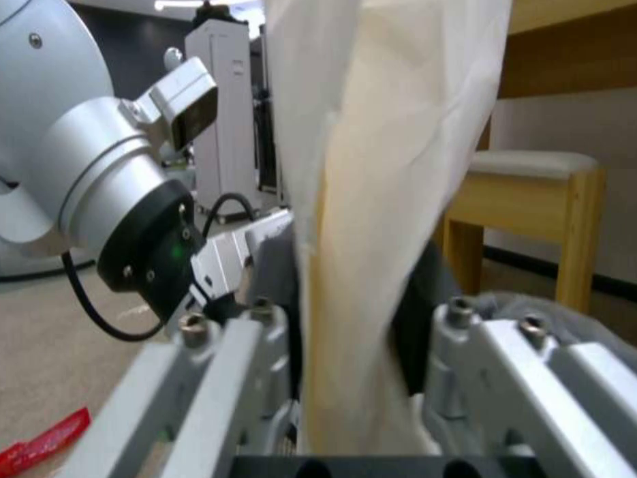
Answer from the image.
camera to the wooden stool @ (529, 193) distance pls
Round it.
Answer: 86 centimetres
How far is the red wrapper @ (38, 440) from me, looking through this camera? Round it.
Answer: 71 centimetres
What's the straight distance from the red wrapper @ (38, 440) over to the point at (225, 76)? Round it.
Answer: 178 centimetres
